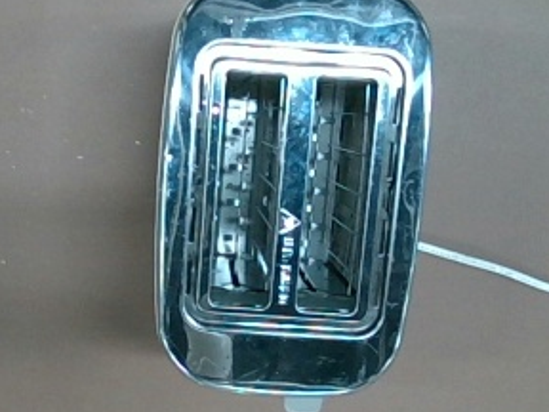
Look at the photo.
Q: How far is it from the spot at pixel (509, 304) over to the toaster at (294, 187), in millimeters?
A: 297 mm
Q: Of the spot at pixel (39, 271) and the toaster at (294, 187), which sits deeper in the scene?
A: The spot at pixel (39, 271)
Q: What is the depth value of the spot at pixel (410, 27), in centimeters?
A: 41.8 cm
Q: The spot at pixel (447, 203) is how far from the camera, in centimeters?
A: 62.0 cm
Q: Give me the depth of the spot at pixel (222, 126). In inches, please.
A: 16.5 in
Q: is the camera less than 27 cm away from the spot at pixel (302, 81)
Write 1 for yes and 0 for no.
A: 0
